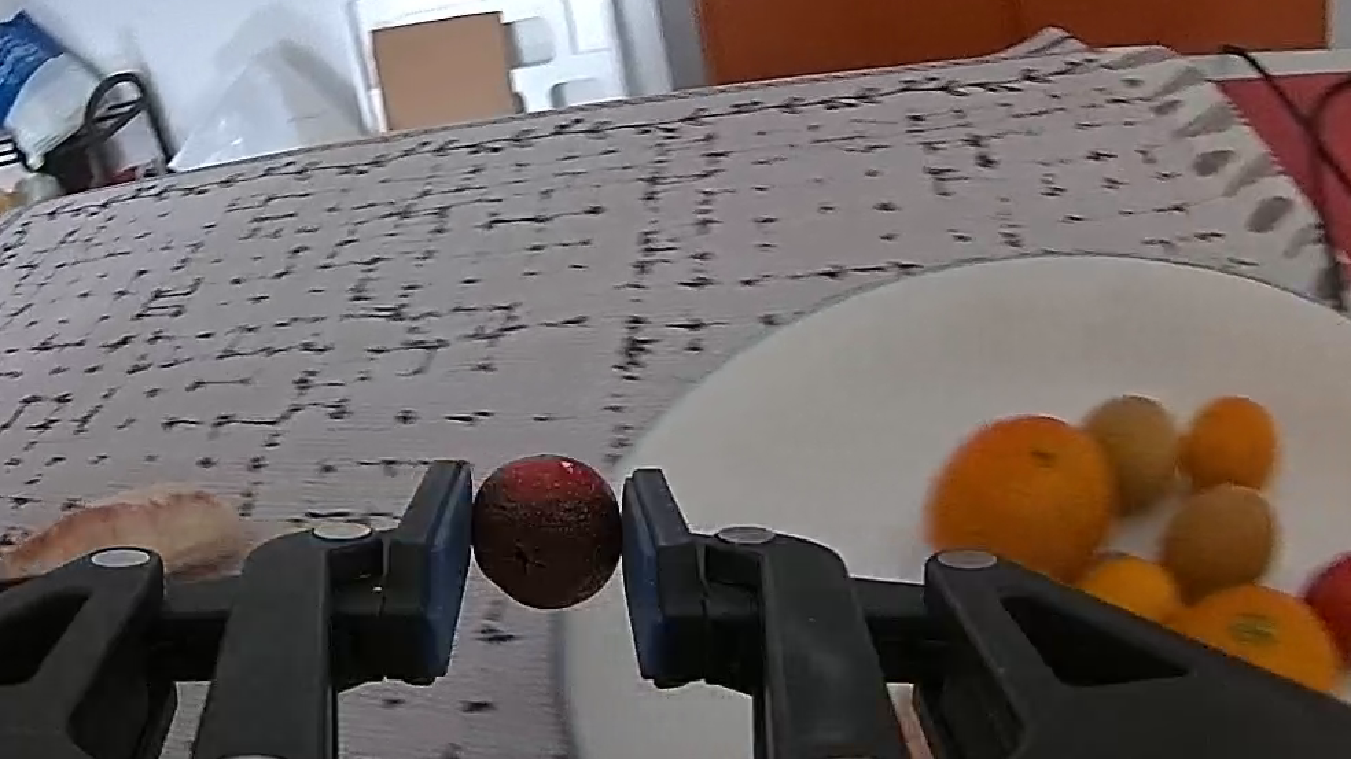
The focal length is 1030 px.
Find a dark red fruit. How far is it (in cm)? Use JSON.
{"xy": [543, 516], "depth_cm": 12.2}
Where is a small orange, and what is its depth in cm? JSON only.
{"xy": [1023, 492], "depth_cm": 18.9}
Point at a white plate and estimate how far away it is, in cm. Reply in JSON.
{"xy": [825, 430], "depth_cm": 23.8}
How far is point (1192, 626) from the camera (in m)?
0.149
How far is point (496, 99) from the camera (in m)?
1.760
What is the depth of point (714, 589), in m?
0.095
